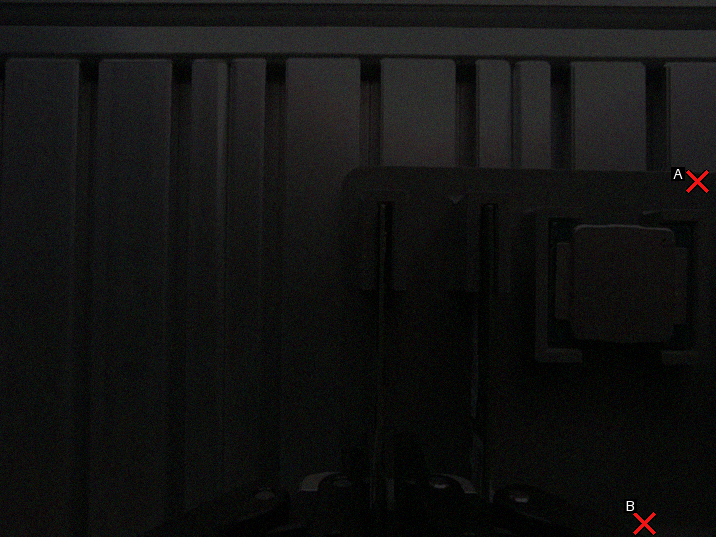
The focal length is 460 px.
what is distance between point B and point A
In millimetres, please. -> 138 mm.
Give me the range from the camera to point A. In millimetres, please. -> 183 mm.
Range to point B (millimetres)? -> 178 mm.
